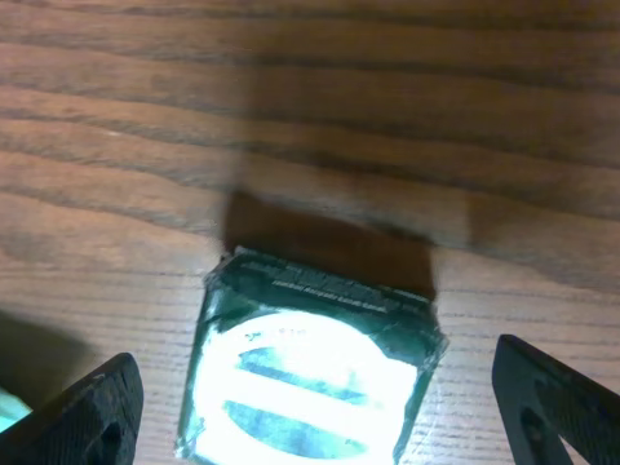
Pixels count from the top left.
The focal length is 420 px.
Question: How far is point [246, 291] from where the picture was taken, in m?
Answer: Roughly 0.106 meters.

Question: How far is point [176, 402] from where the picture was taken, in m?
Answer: Roughly 0.147 meters.

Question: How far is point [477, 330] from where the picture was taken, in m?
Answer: Roughly 0.127 meters.

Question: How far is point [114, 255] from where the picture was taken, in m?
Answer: Roughly 0.137 meters.

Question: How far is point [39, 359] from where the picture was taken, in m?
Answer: Roughly 0.151 meters.

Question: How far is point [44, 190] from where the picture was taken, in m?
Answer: Roughly 0.136 meters.

